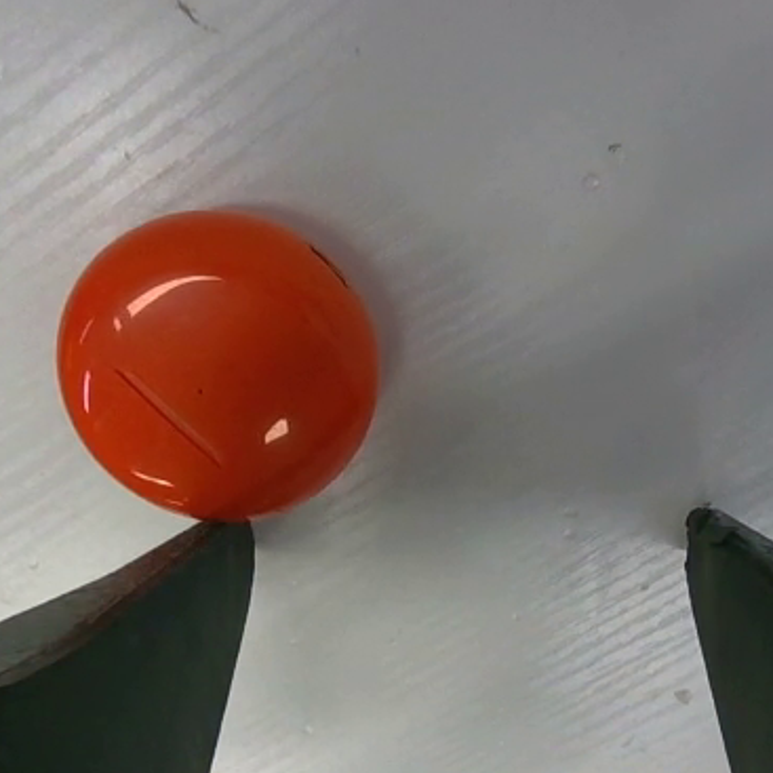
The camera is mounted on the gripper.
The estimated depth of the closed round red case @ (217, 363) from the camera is 122 millimeters.
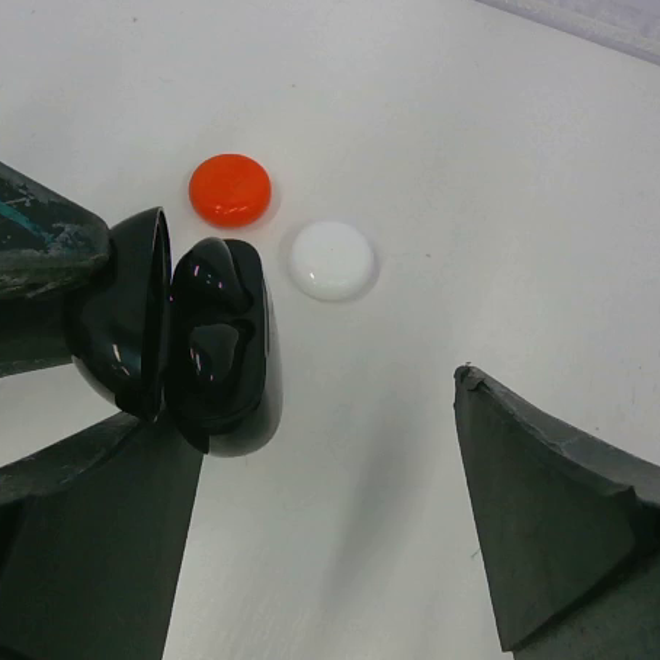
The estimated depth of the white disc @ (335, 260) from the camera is 323 millimeters.
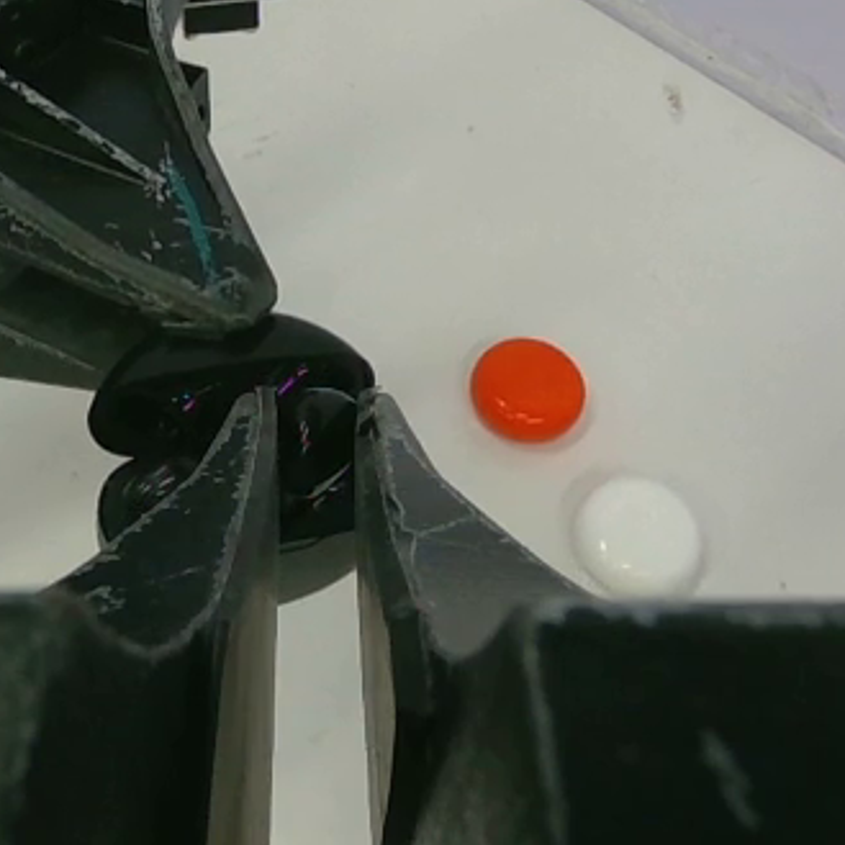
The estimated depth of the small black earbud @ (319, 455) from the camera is 164 millimeters.
